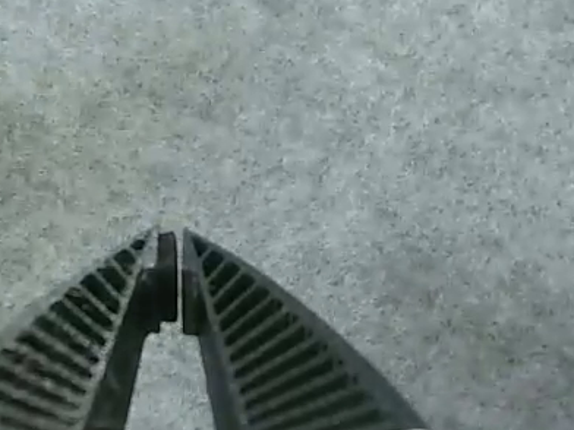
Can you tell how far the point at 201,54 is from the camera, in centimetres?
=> 21.2
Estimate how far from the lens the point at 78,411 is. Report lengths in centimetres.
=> 8.7
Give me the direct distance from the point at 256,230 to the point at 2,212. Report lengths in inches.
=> 3.1
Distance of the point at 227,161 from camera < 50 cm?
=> yes
